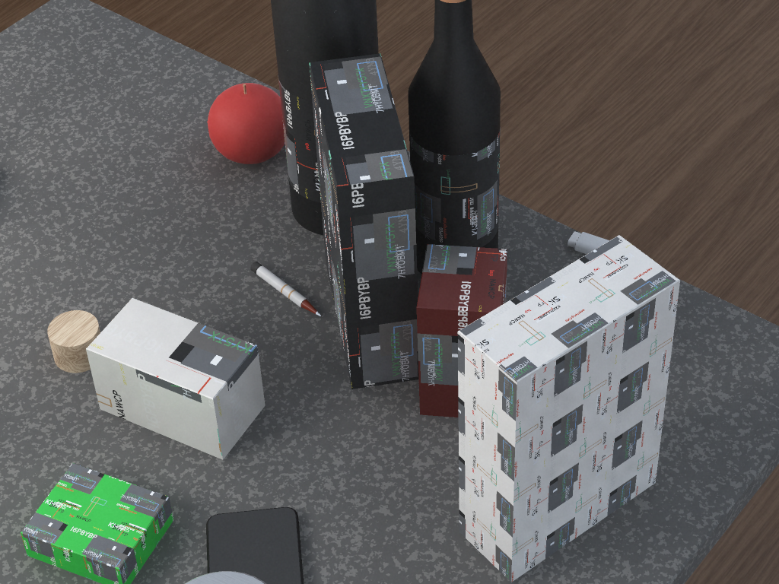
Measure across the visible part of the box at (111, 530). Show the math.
Real size ≈ 9.3 cm
Edge pixels: (41, 504), (154, 547)
Size in the image = √((154 - 41)² + (547 - 504)²) = 121 px
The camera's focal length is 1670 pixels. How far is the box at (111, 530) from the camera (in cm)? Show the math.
Distance = focal length × real size / size in the image = 1670 × 9.3 / 121 = 128.4 cm
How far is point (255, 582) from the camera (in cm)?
108.6
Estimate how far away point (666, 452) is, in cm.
133.2
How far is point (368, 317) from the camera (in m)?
1.335
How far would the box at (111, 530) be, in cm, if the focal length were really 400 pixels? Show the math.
Distance = focal length × real size / size in the image = 400 × 9.3 / 121 = 30.7 cm
